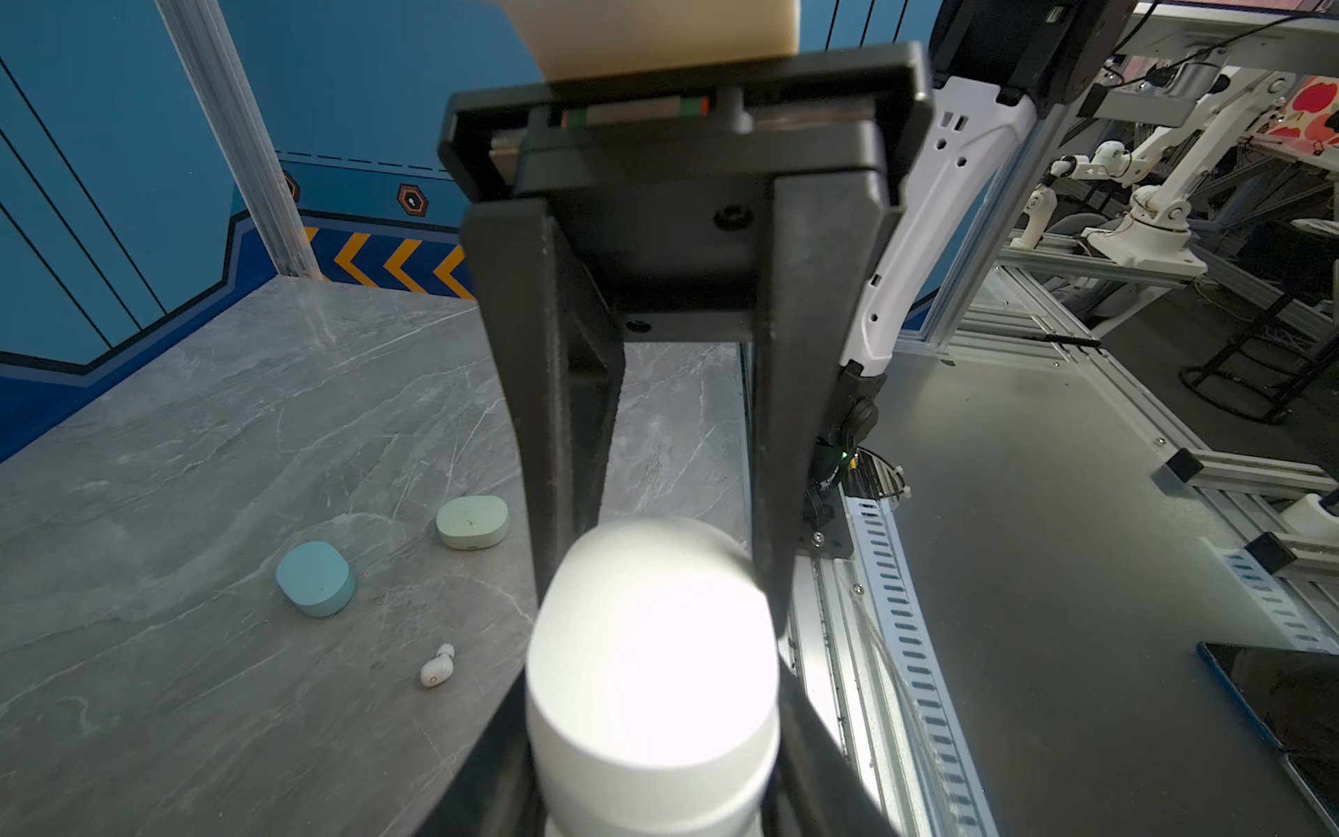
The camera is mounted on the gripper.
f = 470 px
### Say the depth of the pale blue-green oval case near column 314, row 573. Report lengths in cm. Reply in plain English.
I'd estimate 36.2cm.

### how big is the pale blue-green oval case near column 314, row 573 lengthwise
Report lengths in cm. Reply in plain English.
About 6.2cm.

